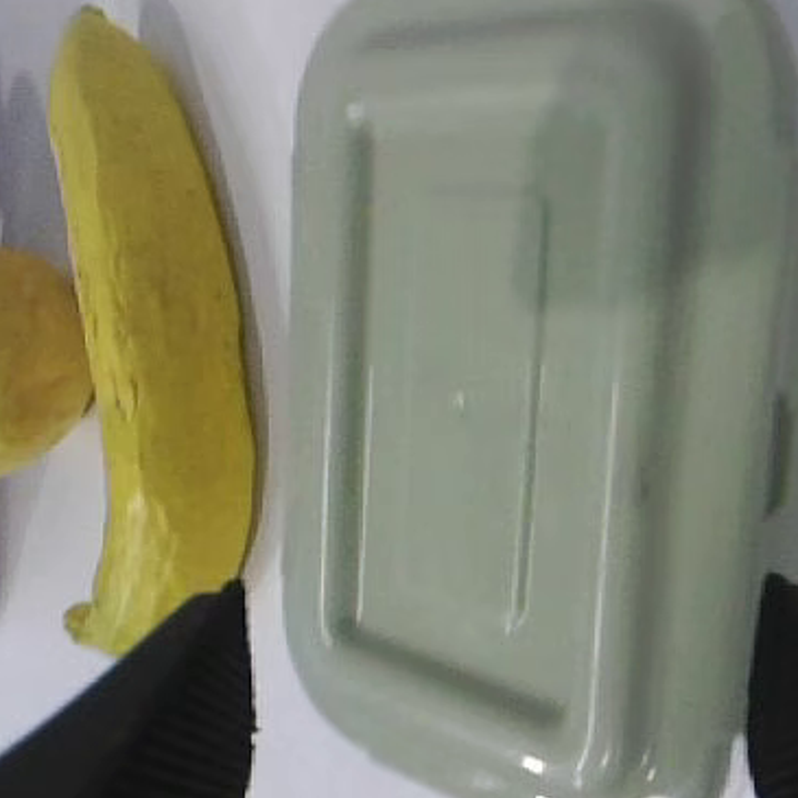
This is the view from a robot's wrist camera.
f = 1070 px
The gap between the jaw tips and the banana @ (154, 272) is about 21 cm.
